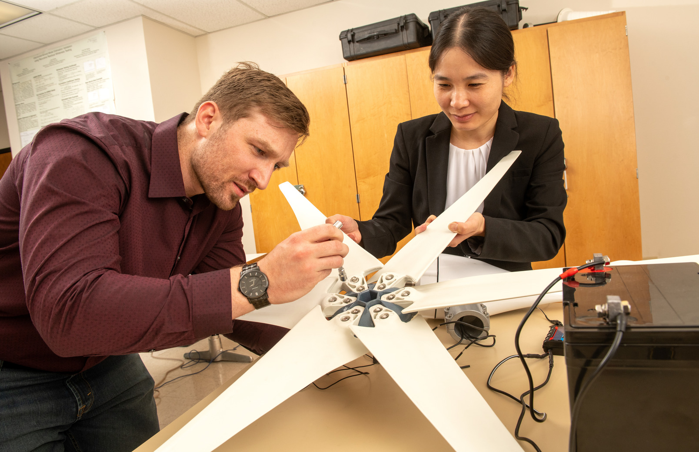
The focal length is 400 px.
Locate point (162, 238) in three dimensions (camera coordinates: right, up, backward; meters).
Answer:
(-0.48, -0.03, -1.04)

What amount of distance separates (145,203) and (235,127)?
11.3 inches

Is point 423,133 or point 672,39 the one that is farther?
point 672,39

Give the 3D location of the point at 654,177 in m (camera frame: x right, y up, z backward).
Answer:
(2.37, 0.37, -3.14)

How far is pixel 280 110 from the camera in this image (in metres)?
1.05

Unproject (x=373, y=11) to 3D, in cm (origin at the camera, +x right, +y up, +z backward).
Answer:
(22, 193, -365)

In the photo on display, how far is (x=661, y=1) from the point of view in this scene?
294 centimetres

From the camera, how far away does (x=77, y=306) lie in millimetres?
686

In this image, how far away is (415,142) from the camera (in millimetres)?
1493

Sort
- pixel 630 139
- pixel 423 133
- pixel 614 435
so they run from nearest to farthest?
1. pixel 614 435
2. pixel 423 133
3. pixel 630 139

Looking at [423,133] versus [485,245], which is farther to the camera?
[423,133]

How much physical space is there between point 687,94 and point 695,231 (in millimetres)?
1022

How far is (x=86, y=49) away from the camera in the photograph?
3.98 metres

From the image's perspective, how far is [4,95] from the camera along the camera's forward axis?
4.38 metres

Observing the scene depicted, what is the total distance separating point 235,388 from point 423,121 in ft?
3.88

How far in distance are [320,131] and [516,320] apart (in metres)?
2.70

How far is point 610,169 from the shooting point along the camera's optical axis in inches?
109

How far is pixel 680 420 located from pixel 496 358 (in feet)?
1.45

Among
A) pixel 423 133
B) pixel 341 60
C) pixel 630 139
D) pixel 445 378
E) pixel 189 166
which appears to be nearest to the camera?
pixel 445 378

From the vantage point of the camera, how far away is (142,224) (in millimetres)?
967

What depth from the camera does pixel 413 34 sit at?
9.93ft

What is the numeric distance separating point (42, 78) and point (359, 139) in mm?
3456
